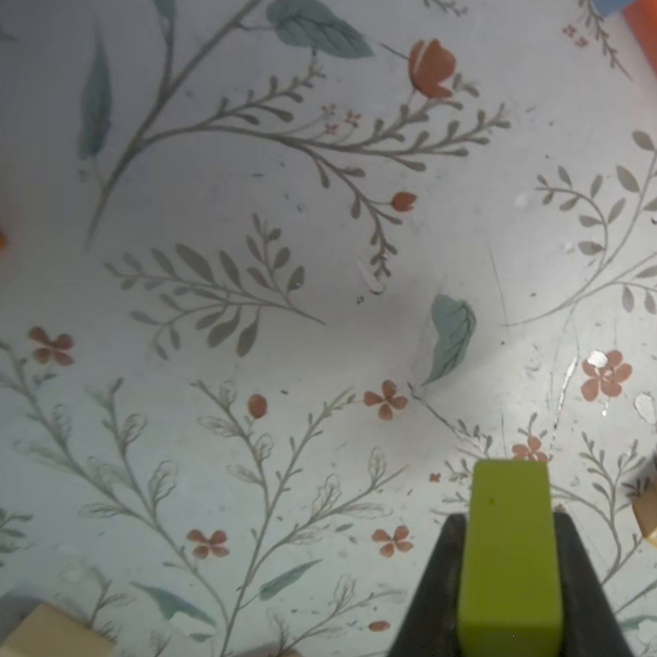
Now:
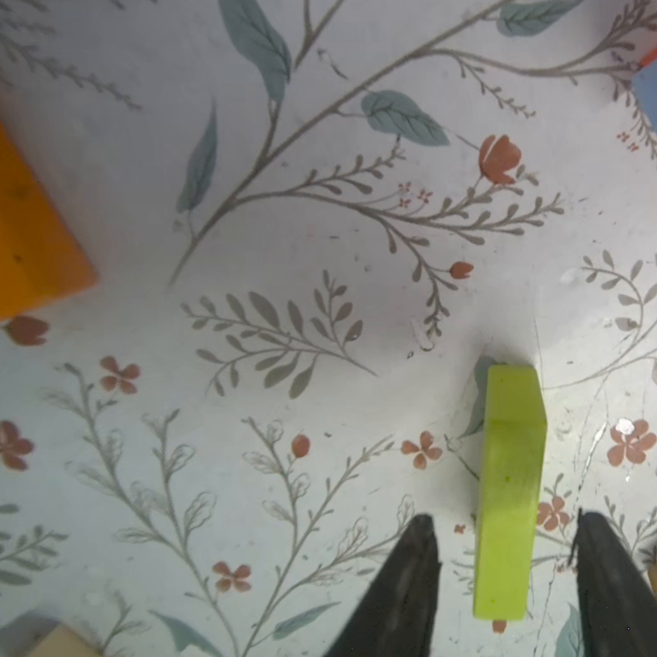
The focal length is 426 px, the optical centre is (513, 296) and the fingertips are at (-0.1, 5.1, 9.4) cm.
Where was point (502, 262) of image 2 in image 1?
[448, 189]
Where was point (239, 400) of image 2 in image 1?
[184, 362]
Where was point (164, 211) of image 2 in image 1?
[65, 160]
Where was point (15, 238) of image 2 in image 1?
out of view
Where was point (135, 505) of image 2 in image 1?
[95, 480]
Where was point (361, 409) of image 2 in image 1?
[316, 362]
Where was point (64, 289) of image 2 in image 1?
out of view
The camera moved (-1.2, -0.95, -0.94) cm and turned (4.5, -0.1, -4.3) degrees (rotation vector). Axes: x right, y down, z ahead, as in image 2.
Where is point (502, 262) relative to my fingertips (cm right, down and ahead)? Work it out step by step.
Same point in image 1: (448, 189)
Lens distortion: small
Without the rotation = (448, 189) rotated by (-4.5, 0.1, 4.3) degrees = (457, 220)
Shift in x = 457 - 502 = -45 px
Pixels from centre = 457 - 513 = -56 px
Depth = (focal length * move right - pixels from centre * move ahead) / shift = (426 * (-1.2) - (-56) * (-0.94)) / (-45) = (-511.2 - 52.64) / (-45) = -563.84 / (-45) = 12.5 cm
Right of the camera = (x - centre x) * depth / focal length = (502 - 513) * 12.5 / 426 = -0.3 cm
Down from the camera = (y - centre y) * depth / focal length = (262 - 296) * 12.5 / 426 = -1.0 cm
From the fingertips = (right, down, depth) - fingertips = (-0.3, -1.0, 12.5) - (-0.1, 5.1, 9.4) = (-0.2, -6.1, 3.1) cm
Between the fingers? no
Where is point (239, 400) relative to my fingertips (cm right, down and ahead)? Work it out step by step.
Same point in image 1: (184, 362)
Lens distortion: small
Without the rotation = (184, 362) rotated by (-4.5, 0.1, 4.3) degrees = (176, 371)
Shift in x = 176 - 239 = -63 px
Pixels from centre = 176 - 513 = -337 px
Depth = (focal length * move right - pixels from centre * move ahead) / shift = (426 * (-1.2) - (-337) * (-0.94)) / (-63) = (-511.2 - 316.78) / (-63) = -827.98 / (-63) = 13.1 cm
Right of the camera ≈ -8.4 cm
Down from the camera ≈ 3.0 cm
From the fingertips = (right, down, depth) - fingertips = (-8.4, 3.0, 13.1) - (-0.1, 5.1, 9.4) = (-8.3, -2.1, 3.7) cm
Between the fingers? no
